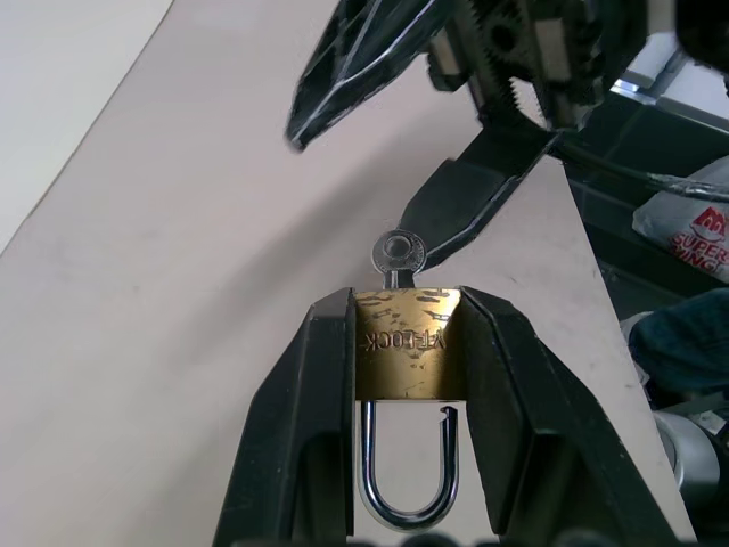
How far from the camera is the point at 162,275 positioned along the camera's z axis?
0.26 metres

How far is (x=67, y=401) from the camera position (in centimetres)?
20.8

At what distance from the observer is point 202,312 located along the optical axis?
0.814ft

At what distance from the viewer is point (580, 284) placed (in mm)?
312

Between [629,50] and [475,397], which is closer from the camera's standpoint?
[475,397]

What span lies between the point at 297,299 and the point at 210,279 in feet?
0.17

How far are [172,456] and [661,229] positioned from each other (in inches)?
54.64

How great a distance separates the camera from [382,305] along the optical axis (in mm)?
95

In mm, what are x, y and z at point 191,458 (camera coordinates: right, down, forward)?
(-78, 83, 202)

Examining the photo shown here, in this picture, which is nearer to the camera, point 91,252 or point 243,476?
point 243,476

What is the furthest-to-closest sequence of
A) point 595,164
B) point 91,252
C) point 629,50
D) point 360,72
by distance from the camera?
point 91,252
point 595,164
point 629,50
point 360,72

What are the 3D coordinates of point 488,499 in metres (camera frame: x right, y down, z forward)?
(0.022, 0.039, 0.078)

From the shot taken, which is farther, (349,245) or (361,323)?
(349,245)

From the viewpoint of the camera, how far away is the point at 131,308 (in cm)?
24.3

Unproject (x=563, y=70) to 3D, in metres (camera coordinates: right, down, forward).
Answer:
(0.052, -0.054, 0.117)

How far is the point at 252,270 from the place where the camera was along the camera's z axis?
27.1cm

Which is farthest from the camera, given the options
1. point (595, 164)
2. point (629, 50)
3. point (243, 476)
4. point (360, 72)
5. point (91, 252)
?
point (91, 252)

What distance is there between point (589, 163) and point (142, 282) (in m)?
0.24

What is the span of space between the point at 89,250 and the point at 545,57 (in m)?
0.26

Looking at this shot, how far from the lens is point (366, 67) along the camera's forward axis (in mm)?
84

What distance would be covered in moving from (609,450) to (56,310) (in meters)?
0.26

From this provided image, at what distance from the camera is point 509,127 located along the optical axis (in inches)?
5.83

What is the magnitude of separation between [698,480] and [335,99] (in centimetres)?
36.9
